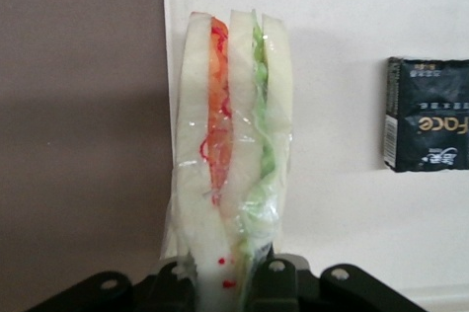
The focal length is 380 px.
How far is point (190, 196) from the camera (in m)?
0.140
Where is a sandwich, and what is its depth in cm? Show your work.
Position in the image: (232, 125)
Opposite edges: (172, 173), (286, 181)
Size in the image = sqrt((286 - 172)**2 + (181 - 173)**2) = 114 px
Actual size ~ 4.4 cm
Distance from the camera = focal length * actual size / size in the image = 380 * 4.4 / 114 = 14.7 cm
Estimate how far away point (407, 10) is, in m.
0.259
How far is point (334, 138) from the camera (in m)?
0.269
